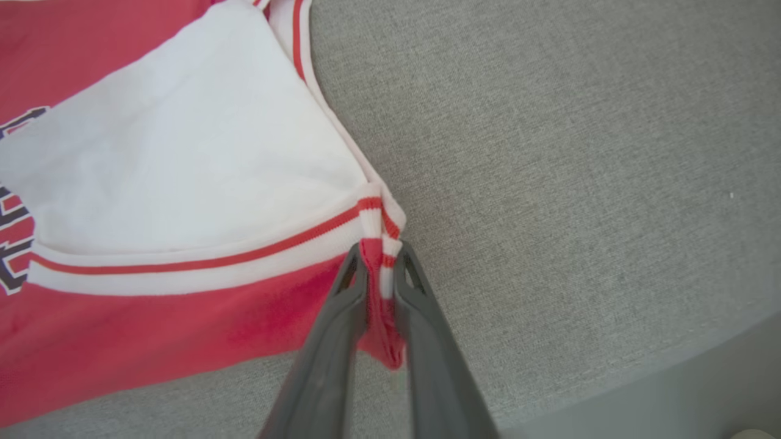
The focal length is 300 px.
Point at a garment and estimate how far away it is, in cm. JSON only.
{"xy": [193, 178], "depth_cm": 13.8}
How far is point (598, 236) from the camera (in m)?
0.126
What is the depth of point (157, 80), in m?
0.143
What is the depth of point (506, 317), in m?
0.127
